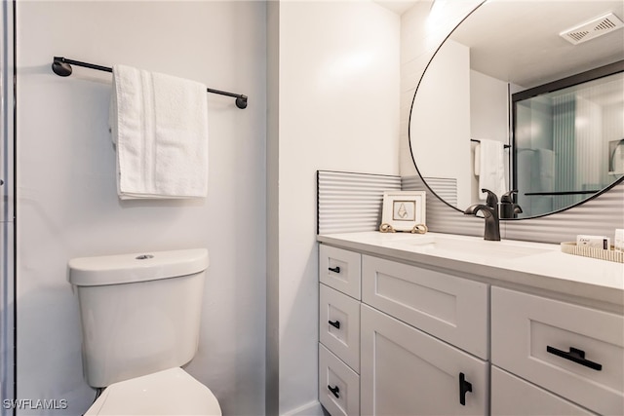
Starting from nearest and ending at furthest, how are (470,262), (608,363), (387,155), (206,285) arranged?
1. (608,363)
2. (470,262)
3. (206,285)
4. (387,155)

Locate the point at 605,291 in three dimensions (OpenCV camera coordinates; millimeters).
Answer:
(516, 147, 514)

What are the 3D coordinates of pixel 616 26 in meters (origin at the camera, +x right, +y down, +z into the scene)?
(0.96, -0.57, 0.92)

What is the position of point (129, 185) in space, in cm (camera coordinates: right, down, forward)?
(-61, -8, 98)

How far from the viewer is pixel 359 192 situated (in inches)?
57.0

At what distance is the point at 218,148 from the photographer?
4.17 feet

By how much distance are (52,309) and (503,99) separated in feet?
6.07

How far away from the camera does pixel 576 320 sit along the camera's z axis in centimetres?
56

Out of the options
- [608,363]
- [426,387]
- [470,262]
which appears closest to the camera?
[608,363]

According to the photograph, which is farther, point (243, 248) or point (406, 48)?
point (406, 48)

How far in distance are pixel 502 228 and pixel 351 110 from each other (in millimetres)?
846

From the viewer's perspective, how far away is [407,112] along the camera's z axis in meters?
1.58

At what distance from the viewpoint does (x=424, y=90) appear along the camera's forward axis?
1486 mm

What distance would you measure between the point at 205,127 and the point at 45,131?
1.68ft

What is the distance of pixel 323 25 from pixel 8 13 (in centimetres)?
112

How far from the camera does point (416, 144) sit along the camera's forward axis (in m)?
1.53

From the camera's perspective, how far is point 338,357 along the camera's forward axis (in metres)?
1.20

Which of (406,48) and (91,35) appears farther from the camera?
(406,48)

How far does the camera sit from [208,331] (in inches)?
49.3

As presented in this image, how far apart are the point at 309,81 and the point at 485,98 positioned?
2.51 ft

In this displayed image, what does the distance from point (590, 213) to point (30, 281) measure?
6.14 ft

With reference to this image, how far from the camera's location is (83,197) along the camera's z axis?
1.04m

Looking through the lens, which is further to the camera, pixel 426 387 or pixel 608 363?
pixel 426 387
